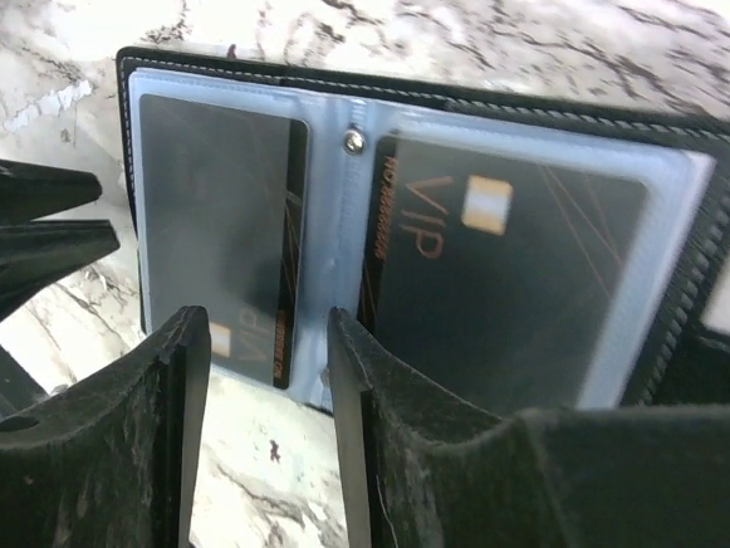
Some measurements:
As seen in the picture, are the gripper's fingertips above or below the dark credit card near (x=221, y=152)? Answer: below
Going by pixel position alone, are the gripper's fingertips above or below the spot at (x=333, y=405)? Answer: above
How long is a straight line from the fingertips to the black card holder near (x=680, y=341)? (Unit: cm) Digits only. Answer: 9.4
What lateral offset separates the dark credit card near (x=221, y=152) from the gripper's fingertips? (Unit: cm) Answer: 1.2 to the left
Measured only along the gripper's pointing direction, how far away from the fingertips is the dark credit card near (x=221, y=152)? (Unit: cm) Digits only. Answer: 3.6
